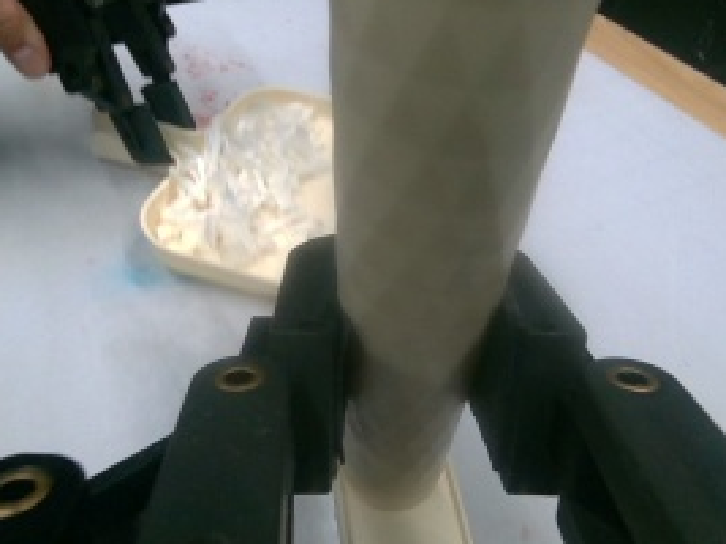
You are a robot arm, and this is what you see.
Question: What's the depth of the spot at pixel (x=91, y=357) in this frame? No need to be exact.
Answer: 284 millimeters.

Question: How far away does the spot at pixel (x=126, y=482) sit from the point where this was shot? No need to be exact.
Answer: Close to 66 millimeters.

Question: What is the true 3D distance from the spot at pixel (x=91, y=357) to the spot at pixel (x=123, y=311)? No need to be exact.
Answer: My estimate is 30 millimeters.

